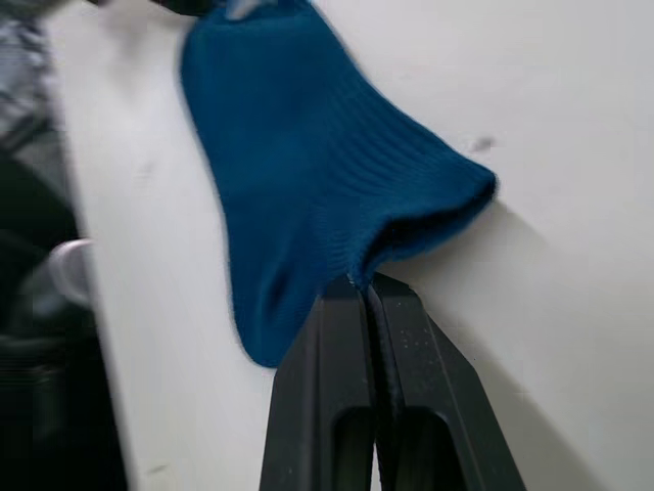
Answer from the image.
The depth gap between the spot at pixel (278, 267) and the farther spot at pixel (176, 113) is 0.066 meters.
Looking through the camera, the spot at pixel (156, 297) is about 0.161 meters away.
Given the spot at pixel (184, 135) and the spot at pixel (410, 112), the farther one from the lens is the spot at pixel (184, 135).
The spot at pixel (247, 232) appears at a camera distance of 0.148 meters.
The spot at pixel (269, 51) lies at roughly 0.180 meters from the camera.
The real-world distance between the spot at pixel (278, 267) and the spot at pixel (269, 51) is approximately 0.107 meters.
distance from the spot at pixel (184, 135) to the spot at pixel (247, 232) is roughly 0.075 meters
